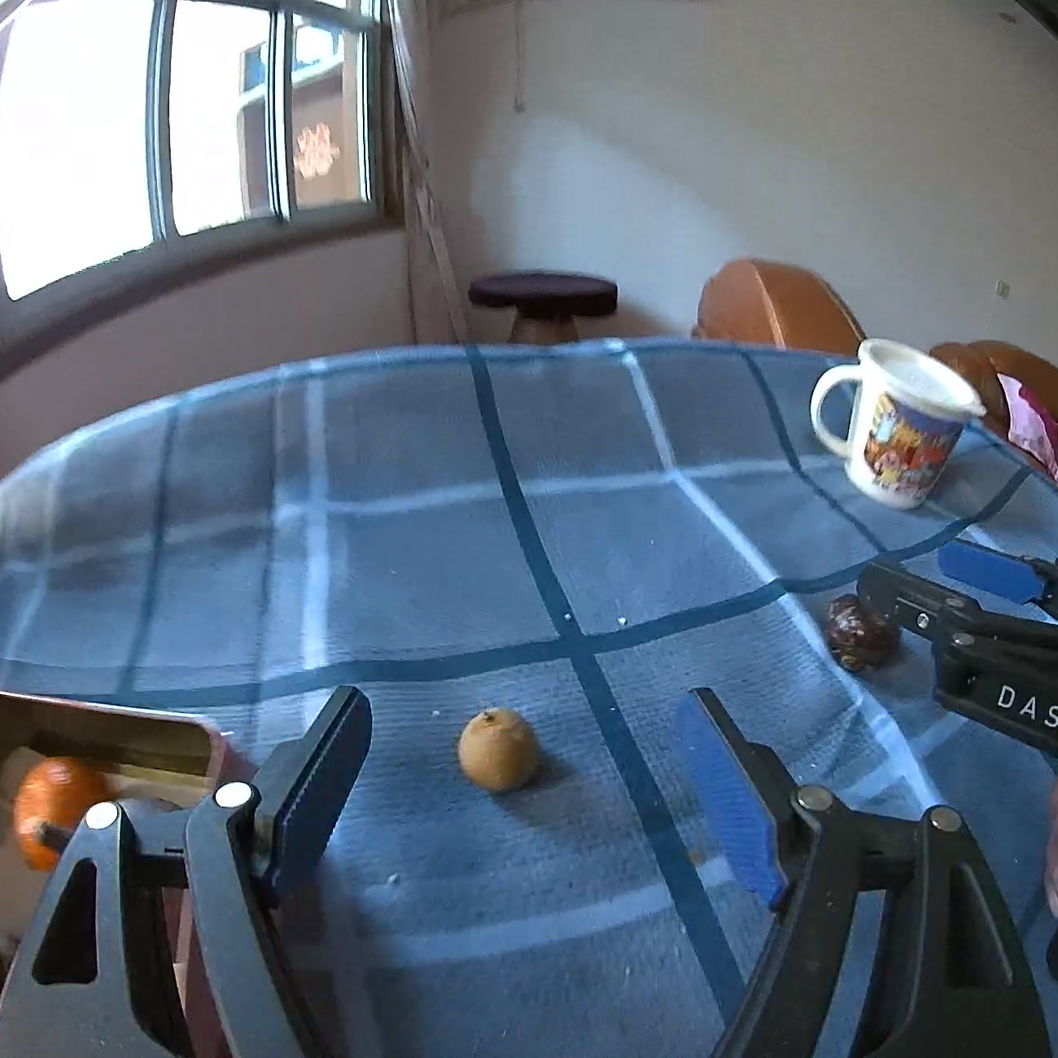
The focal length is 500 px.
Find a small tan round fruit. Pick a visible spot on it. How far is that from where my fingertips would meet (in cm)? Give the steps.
Where the fingertips would meet: pixel (518, 691), depth ~ 13.1 cm
Small tan round fruit: pixel (497, 749), depth ~ 14.4 cm
Forward = object depth - fingertip depth = 14.4 - 13.1 = 1.3 cm
Right of the fingertips ~ -0.6 cm
Down from the fingertips ~ 2.2 cm
Total distance = sqrt(forward**2 + right**2 + down**2) = sqrt(1.3**2 + (-0.6)**2 + 2.2**2) = 2.6 cm
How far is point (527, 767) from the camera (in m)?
0.15
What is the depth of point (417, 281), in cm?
204.4
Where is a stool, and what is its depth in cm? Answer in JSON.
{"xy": [544, 302], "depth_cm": 175.8}
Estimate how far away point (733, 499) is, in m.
0.28
